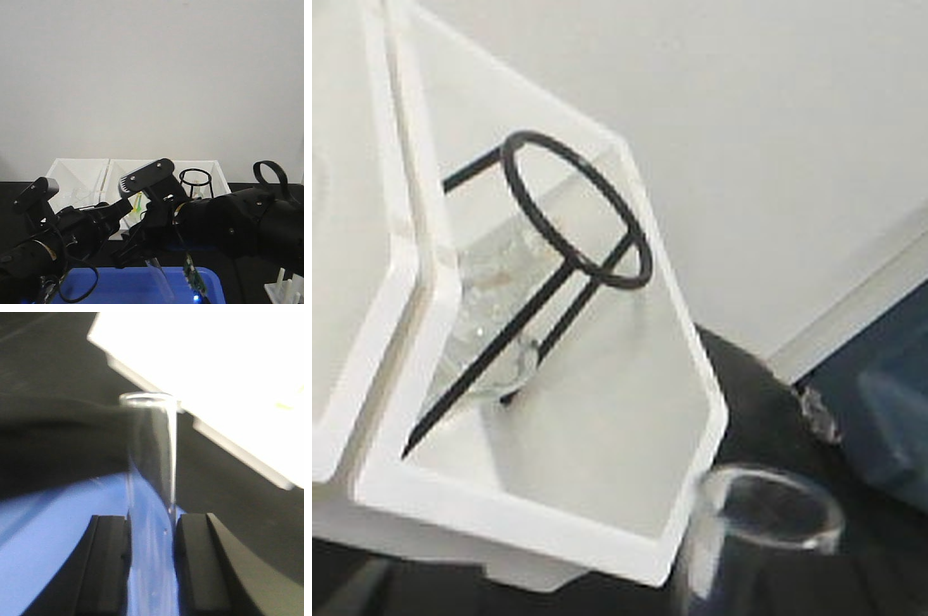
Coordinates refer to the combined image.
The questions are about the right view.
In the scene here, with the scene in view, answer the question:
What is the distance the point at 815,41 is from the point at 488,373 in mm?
304

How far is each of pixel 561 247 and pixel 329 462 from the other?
12.0cm

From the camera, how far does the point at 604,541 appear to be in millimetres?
429

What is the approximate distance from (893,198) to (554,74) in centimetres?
26.4

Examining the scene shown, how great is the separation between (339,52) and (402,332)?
136 mm

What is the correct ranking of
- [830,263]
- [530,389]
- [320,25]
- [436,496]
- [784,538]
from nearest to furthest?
1. [784,538]
2. [436,496]
3. [320,25]
4. [530,389]
5. [830,263]

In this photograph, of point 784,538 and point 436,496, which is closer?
point 784,538

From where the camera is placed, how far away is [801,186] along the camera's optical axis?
0.727 m

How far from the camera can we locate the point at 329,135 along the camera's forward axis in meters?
0.412

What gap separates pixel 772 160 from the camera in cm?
70.4

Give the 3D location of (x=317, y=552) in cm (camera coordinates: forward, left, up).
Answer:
(40.7, 11.2, -9.1)

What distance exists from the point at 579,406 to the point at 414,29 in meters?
0.183

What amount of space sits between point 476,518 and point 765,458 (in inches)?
14.99

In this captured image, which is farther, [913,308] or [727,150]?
[913,308]

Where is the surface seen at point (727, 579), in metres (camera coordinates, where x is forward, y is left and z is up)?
(0.113, -0.011, -0.028)

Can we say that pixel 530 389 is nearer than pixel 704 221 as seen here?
Yes

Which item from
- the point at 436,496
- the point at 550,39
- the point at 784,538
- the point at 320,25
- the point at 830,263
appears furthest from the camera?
the point at 830,263

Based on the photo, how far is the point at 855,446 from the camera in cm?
79.6

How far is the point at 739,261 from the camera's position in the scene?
2.503 ft

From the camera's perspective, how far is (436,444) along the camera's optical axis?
48.9 centimetres

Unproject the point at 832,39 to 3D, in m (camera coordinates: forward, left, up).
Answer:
(0.649, -0.122, 0.154)

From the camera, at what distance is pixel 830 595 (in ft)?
0.321

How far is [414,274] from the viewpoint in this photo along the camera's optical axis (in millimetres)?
362
